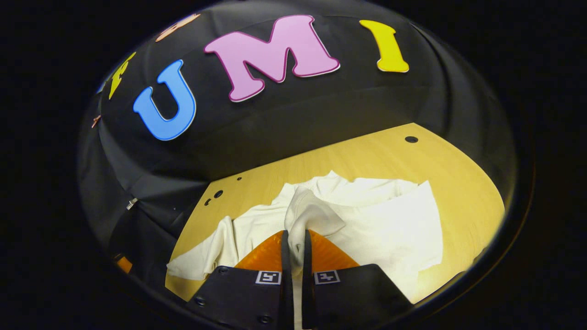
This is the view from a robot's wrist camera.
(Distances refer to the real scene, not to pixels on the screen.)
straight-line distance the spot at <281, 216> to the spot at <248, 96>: 407 millimetres
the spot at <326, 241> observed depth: 108 millimetres
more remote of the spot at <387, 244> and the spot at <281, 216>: the spot at <281, 216>
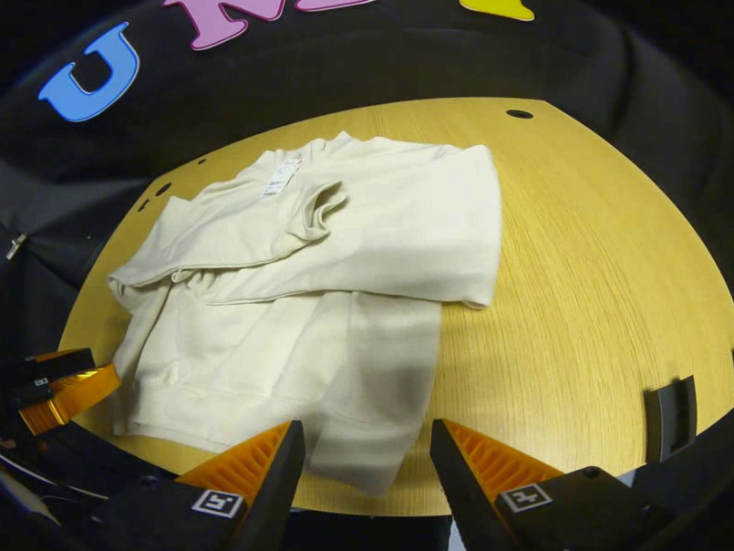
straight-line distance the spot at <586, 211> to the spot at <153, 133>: 868 millimetres
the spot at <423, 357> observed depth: 206 millimetres
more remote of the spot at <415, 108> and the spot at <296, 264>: the spot at <415, 108>
